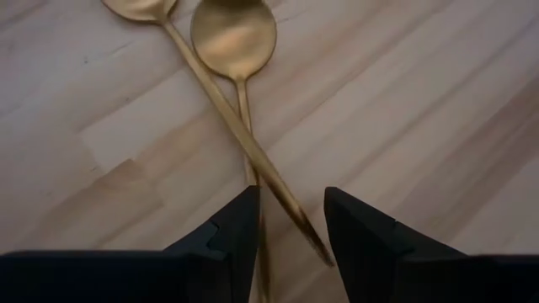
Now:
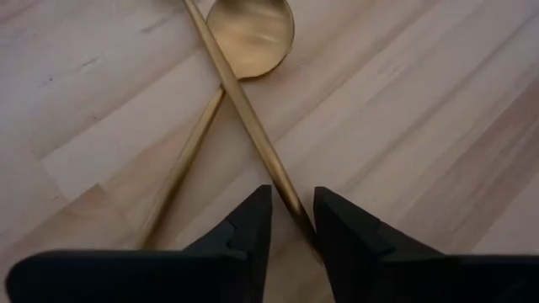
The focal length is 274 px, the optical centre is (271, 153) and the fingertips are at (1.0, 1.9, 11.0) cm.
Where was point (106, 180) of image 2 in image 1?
[137, 156]
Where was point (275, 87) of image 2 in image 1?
[284, 83]
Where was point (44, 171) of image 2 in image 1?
[82, 143]
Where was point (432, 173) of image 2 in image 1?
[427, 166]
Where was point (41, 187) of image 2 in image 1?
[80, 158]
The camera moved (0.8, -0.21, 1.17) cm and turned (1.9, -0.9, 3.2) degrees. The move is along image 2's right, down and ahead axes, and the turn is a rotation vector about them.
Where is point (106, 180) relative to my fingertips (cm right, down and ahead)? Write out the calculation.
Same point in image 1: (137, 156)
Lens distortion: small
With the camera's turn undone = (137, 156) rotated by (-1.9, 0.9, -3.2) degrees = (143, 172)
Parallax in x = 143 − 106 = 37 px
Pixels from centre = 143 − 271 = -128 px
Depth = (focal length × move right − pixels from centre × move ahead) / parallax = (274 × 0.8 − (-128) × 1.17) / 37 = (219.2 − (-149.76)) / 37 = 368.96 / 37 = 10.0 cm
Right of the camera = (x − centre x) × depth / focal length = (106 − 271) × 10.0 / 274 = -6.0 cm
Down from the camera = (y − centre y) × depth / focal length = (180 − 153) × 10.0 / 274 = 1.0 cm
From the fingertips = (right, down, depth) − fingertips = (-6.0, 1.0, 10.0) − (1.0, 1.9, 11.0) = (-7.0, -0.9, -1.0) cm
If I closed now, would that point be between the fingertips? no
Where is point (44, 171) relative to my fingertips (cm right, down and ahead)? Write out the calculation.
Same point in image 1: (82, 143)
Lens distortion: small
With the camera's turn undone = (82, 143) rotated by (-1.9, 0.9, -3.2) degrees = (88, 162)
Parallax in x = 88 − 44 = 44 px
Pixels from centre = 88 − 271 = -183 px
Depth = (focal length × move right − pixels from centre × move ahead) / parallax = (274 × 0.8 − (-183) × 1.17) / 44 = (219.2 − (-214.11)) / 44 = 433.31 / 44 = 9.8 cm
Right of the camera ≈ -8.3 cm
Down from the camera ≈ 0.6 cm
From the fingertips = (right, down, depth) − fingertips = (-8.3, 0.6, 9.8) − (1.0, 1.9, 11.0) = (-9.3, -1.3, -1.2) cm
If I closed now, would that point be between the fingertips? no
